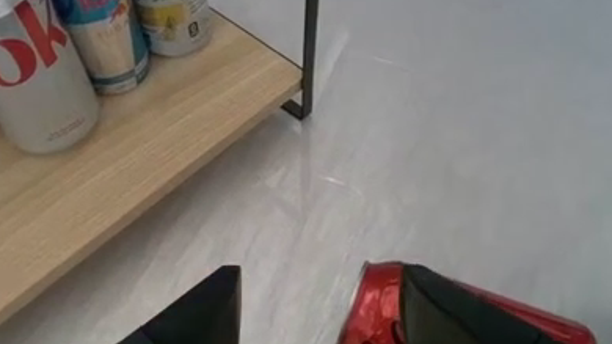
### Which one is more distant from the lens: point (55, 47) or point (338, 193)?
Point (338, 193).

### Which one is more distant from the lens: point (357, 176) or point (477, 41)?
Point (477, 41).

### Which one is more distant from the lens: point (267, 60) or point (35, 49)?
Point (267, 60).

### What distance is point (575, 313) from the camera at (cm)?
32.6 cm.

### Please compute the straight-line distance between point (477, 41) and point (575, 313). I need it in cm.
24.6 cm.

